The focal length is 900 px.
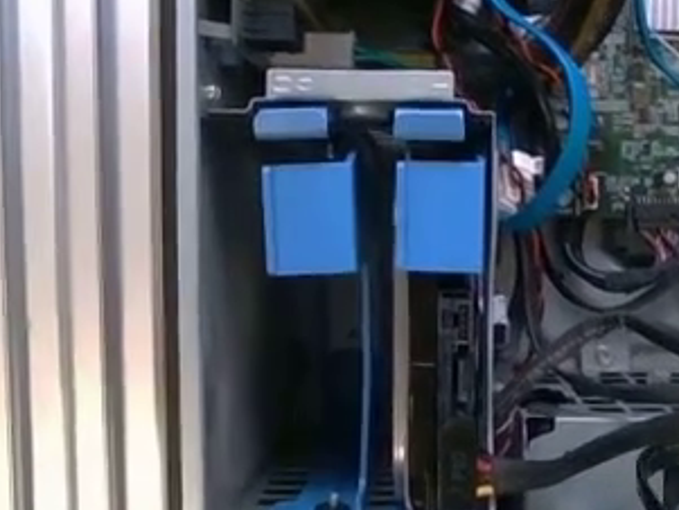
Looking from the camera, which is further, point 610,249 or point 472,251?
point 610,249

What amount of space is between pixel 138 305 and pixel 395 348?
189mm

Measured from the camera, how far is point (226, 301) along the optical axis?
246 millimetres

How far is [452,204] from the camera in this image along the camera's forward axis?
210mm

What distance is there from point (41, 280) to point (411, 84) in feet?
0.75

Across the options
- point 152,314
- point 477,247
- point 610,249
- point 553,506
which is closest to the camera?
point 477,247

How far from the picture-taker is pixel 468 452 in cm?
20.9

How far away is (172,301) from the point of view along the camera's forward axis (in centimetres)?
20.8

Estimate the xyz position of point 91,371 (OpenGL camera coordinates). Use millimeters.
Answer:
(-102, -49, -386)

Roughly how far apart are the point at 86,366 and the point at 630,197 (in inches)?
9.17

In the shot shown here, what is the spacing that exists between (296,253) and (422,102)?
4.7cm

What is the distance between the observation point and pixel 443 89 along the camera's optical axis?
0.688ft

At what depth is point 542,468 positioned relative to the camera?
0.20 meters

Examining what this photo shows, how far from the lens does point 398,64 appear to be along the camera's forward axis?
280 mm

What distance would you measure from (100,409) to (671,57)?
10.69 inches

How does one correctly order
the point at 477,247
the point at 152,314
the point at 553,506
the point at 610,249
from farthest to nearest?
the point at 152,314 > the point at 610,249 > the point at 553,506 > the point at 477,247

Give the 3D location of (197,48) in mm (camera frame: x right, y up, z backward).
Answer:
(-31, 46, -207)

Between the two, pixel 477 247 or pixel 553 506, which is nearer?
pixel 477 247

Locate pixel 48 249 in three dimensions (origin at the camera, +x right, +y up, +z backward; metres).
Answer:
(-0.118, 0.002, -0.386)

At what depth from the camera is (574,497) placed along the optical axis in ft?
0.87

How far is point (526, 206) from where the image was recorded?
0.26 m
